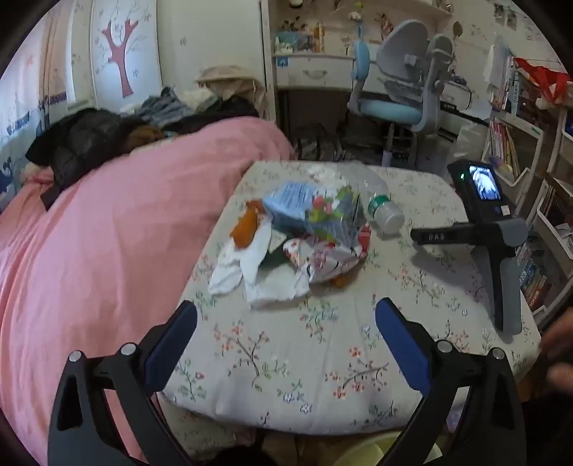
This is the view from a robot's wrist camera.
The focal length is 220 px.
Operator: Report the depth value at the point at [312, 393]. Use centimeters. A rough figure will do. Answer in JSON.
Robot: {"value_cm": 16}
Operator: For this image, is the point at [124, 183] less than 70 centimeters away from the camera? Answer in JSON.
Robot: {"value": true}
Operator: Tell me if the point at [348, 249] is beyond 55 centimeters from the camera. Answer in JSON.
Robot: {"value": false}
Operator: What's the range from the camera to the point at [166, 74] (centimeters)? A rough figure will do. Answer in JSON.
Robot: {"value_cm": 87}
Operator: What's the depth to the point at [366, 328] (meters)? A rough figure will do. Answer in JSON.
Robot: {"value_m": 0.20}
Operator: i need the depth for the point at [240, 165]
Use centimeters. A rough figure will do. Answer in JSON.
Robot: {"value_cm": 47}
